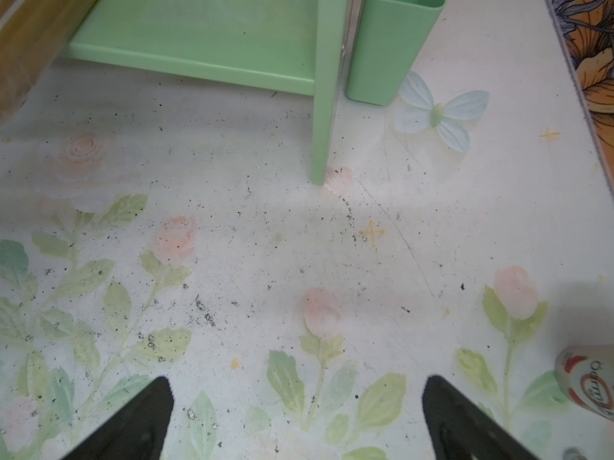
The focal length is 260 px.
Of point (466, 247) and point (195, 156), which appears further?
point (195, 156)

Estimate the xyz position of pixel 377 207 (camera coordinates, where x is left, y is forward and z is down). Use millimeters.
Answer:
(-73, 272, -21)

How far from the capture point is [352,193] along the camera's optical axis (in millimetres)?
275

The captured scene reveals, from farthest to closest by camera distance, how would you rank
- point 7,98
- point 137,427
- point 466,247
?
point 466,247, point 7,98, point 137,427

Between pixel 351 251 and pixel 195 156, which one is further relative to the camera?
pixel 195 156

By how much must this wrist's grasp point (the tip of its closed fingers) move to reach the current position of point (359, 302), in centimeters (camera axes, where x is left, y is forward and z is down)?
(-5.4, 15.2, 1.0)

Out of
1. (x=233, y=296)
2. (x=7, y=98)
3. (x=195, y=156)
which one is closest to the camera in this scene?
(x=7, y=98)

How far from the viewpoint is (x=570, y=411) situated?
22.2 centimetres

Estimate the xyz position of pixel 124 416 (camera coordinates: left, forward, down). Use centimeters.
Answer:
(5.1, 6.7, 4.8)

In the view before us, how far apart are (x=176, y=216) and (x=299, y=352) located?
0.177 metres

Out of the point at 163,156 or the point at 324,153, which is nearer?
the point at 324,153

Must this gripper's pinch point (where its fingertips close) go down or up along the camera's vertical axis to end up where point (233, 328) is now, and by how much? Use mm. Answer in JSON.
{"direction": "down", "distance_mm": 31}

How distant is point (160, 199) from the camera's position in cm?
26.8

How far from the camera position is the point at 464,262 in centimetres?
25.8

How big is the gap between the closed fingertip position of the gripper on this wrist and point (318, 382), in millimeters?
149

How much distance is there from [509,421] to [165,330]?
309mm

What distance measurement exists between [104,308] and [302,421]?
206mm

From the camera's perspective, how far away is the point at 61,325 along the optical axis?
0.749ft

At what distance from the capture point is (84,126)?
292mm

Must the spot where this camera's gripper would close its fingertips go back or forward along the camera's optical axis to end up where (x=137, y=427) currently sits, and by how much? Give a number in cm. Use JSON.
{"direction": "back", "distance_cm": 2.4}

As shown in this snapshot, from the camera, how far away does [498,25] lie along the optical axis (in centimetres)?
34.9

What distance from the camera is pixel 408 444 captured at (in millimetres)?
211

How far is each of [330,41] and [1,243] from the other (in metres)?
0.357

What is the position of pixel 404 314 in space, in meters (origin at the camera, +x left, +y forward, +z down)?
(-0.090, 0.241, 0.075)

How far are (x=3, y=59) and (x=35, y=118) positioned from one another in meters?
0.230

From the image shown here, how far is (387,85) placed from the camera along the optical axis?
0.891 ft

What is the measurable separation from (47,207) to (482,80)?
0.505 meters
